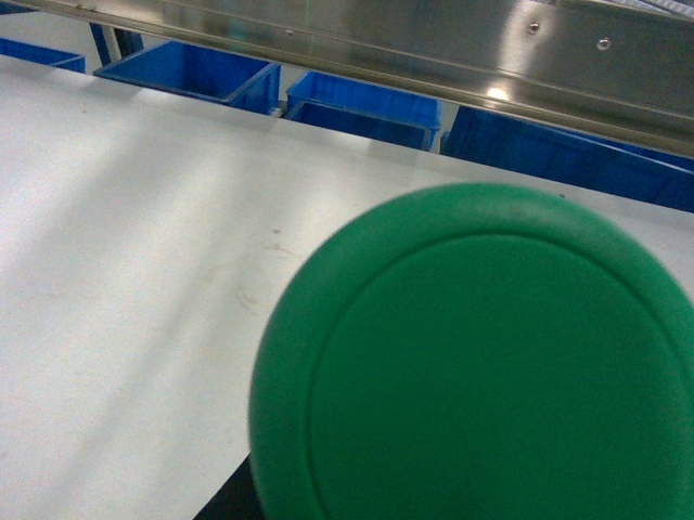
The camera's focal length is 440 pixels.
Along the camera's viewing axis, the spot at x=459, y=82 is 37.7 centimetres out.
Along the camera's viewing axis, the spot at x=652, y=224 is 46.0 centimetres out.
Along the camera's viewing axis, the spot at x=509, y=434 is 6.6 centimetres out.
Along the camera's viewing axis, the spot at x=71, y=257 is 32.6 centimetres out.
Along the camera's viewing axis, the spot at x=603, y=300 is 6.5 centimetres out.
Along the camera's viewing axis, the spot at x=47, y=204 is 36.0 centimetres out.
